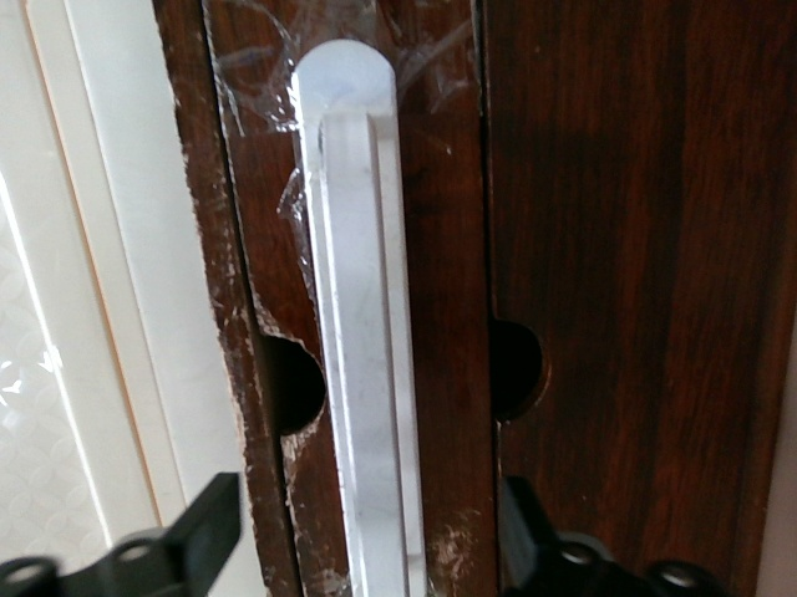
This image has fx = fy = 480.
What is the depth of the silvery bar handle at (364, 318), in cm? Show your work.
Physical size ≈ 2.8 cm
Edges: (320, 322), (409, 316)
Size in pixels = sqrt((409 - 320)^2 + (322 - 316)^2) = 89 px
Distance from the camera = focal length * physical size / size in pixels = 480 * 2.8 / 89 = 15.1 cm
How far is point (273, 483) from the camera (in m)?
0.18
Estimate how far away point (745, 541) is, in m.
0.21
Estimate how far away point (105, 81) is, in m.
0.15
